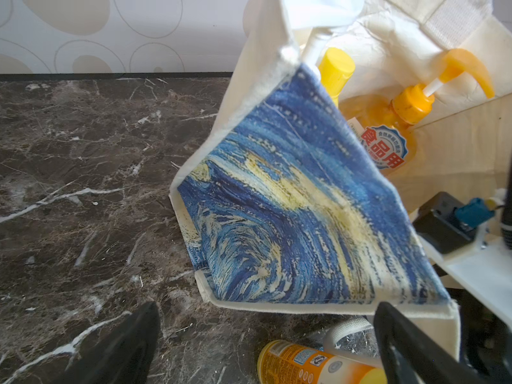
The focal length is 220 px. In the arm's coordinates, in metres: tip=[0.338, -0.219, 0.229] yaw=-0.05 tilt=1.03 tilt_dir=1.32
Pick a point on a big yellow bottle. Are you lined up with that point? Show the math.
Big yellow bottle: at (291, 363)
Spot straight below the gripper: (212, 322)
Error right in the image ≈ 0.064 m
Error up in the image ≈ -0.033 m
Image right, in the arm's axes = (cos(yaw), sin(yaw)) = (cos(-0.05), sin(-0.05)) = (0.999, -0.050)
Image up, in the arm's axes = (-sin(yaw), cos(yaw)) = (0.050, 0.999)
Move = error right · image right + error up · image up = 0.064 · (0.999, -0.050) + (-0.033) · (0.050, 0.999) = (0.062, -0.036) m
Goal = tip + move = (0.338, -0.219) + (0.062, -0.036) = (0.400, -0.255) m
Length of the move = √(0.062² + (-0.036)²) = 0.072 m
Lined up (within 0.02 m)? 0.072 ≥ 0.02, so no
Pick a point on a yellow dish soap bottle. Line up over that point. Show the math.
Yellow dish soap bottle: at (381, 121)
Spot straight below the gripper: (212, 322)
Error right in the image ≈ 0.145 m
Error up in the image ≈ 0.182 m
Image right, in the arm's axes = (cos(yaw), sin(yaw)) = (cos(-0.05), sin(-0.05)) = (0.999, -0.050)
Image up, in the arm's axes = (-sin(yaw), cos(yaw)) = (0.050, 0.999)
Move = error right · image right + error up · image up = 0.145 · (0.999, -0.050) + 0.182 · (0.050, 0.999) = (0.154, 0.175) m
Goal = tip + move = (0.338, -0.219) + (0.154, 0.175) = (0.492, -0.044) m
Length of the move = √(0.154² + 0.175²) = 0.233 m
Lined up before the move (within 0.02 m)? 0.233 ≥ 0.02, so no
